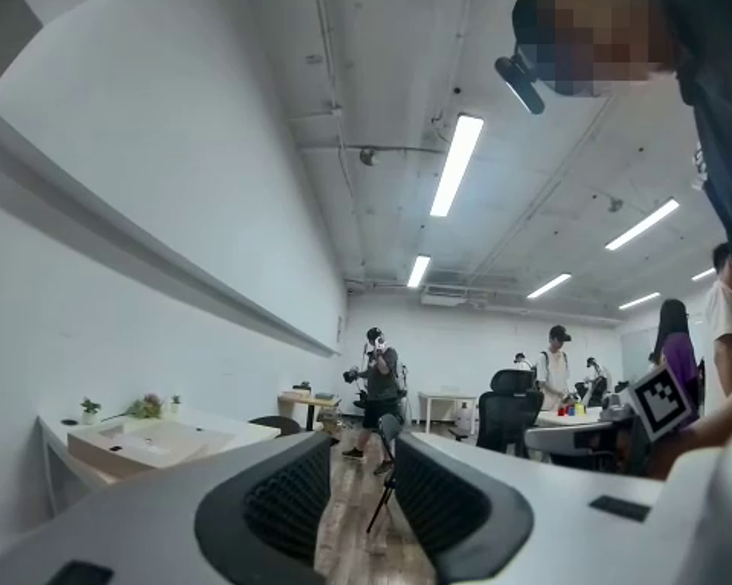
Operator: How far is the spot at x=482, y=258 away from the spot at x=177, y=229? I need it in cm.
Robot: 460.4
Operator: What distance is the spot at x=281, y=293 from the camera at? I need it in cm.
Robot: 195.7
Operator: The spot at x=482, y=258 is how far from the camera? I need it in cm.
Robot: 423.6
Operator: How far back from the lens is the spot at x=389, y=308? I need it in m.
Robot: 5.320
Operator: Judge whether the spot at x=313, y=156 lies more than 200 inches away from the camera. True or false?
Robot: False
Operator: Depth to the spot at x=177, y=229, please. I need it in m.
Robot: 0.835
